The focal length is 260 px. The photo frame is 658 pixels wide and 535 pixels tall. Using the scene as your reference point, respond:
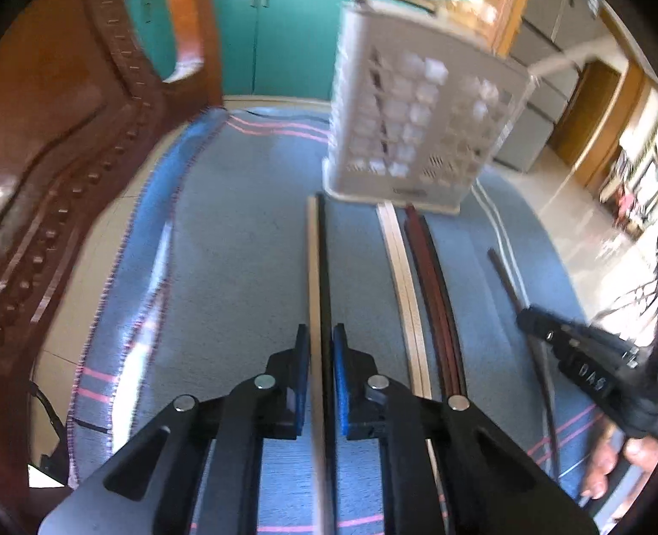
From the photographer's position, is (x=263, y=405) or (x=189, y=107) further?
(x=189, y=107)

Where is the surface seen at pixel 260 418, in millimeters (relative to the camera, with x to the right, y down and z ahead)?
(-20, 45, 66)

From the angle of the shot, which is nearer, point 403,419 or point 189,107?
point 403,419

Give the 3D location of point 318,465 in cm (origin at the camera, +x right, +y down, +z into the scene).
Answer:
(-0.5, 10.4, 10.8)

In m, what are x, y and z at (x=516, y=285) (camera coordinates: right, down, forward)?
(0.177, 0.016, 0.197)

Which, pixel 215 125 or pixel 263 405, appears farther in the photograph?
pixel 215 125

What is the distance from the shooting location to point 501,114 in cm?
14.2

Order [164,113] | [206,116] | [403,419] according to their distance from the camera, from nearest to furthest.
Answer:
[403,419], [164,113], [206,116]

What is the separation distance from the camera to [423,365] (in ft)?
0.49

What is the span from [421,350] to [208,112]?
271 mm

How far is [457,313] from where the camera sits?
0.17 m

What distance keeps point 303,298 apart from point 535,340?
201 mm

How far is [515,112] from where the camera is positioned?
13.7 cm

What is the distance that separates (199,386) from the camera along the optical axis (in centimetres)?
12.0

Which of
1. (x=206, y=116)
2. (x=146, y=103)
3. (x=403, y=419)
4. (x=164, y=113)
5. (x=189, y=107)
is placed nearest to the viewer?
(x=403, y=419)

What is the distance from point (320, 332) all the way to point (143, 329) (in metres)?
0.11

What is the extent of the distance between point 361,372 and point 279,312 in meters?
0.08

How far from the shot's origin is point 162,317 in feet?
0.44

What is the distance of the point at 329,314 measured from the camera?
161 millimetres

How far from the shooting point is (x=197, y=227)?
0.558 feet

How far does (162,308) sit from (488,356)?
226 mm

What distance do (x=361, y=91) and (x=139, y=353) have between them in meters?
0.22

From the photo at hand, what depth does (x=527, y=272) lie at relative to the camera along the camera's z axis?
20.5 cm
